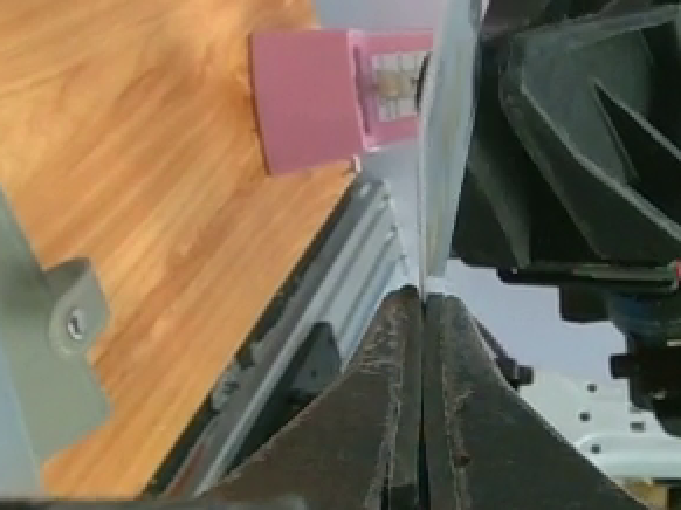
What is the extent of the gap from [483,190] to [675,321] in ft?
0.442

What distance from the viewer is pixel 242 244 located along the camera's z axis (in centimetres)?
61.3

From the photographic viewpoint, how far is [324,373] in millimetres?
693

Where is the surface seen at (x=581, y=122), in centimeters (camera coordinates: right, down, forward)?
(5.2, -2.9, 21.4)

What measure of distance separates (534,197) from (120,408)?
0.947ft

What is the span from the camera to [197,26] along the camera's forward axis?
0.589 m

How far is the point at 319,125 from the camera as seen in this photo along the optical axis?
2.110 feet

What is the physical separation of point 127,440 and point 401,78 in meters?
0.287

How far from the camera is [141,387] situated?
19.70 inches

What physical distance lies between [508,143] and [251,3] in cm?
46.4

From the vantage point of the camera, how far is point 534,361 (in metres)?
0.931

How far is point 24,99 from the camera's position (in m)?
0.436

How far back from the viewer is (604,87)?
22.5cm

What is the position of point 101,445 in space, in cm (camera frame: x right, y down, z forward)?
(-10.4, 8.4, 46.6)

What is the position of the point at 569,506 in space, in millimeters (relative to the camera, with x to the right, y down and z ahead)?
(17, 18, 74)

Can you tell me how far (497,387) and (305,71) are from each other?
1.818 ft

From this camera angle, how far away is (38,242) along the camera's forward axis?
1.432ft
